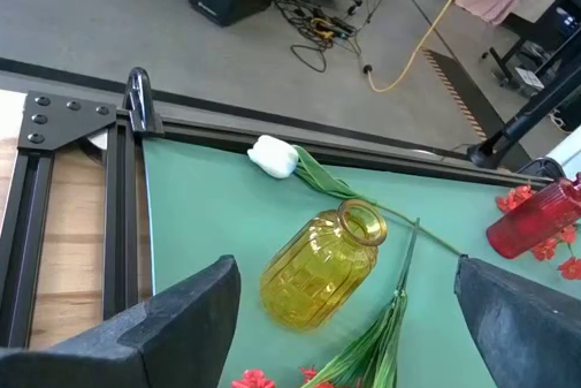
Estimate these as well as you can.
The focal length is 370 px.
Does the red vase come before or after the image centre in a left-to-right scan?
Answer:
After
Which way should I slide the crop box to centre the red vase, left or right?
Answer:
Right
